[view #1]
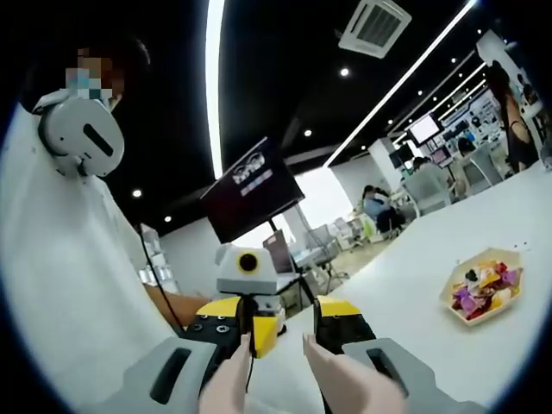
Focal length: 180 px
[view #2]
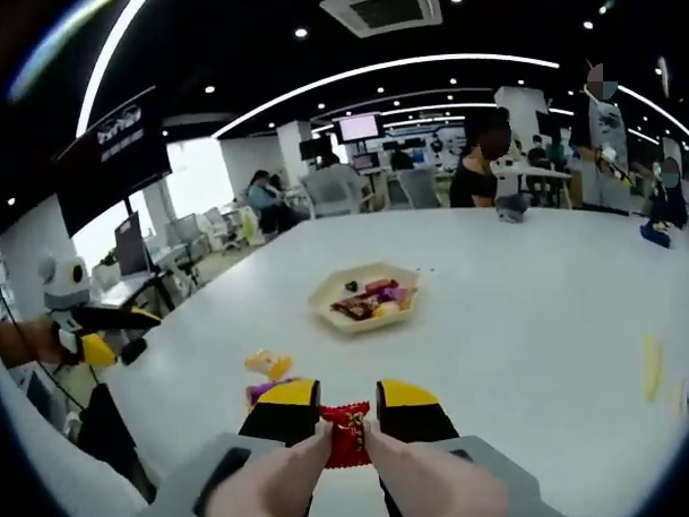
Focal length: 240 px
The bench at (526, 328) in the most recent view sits 28 centimetres from the camera.
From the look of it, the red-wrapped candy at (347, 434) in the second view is 10 centimetres from the camera.
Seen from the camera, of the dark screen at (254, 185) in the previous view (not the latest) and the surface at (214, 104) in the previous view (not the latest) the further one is the surface at (214, 104) in the previous view (not the latest).
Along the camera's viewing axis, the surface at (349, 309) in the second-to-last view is 8 centimetres out.
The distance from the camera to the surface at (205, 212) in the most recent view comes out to 410 centimetres.
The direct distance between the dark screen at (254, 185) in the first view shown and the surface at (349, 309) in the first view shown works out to 86 centimetres.
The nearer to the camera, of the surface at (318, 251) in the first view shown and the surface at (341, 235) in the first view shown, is the surface at (318, 251) in the first view shown.
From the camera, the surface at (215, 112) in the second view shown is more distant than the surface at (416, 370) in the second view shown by 317 centimetres.
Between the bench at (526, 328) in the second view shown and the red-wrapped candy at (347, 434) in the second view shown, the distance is 33 centimetres.
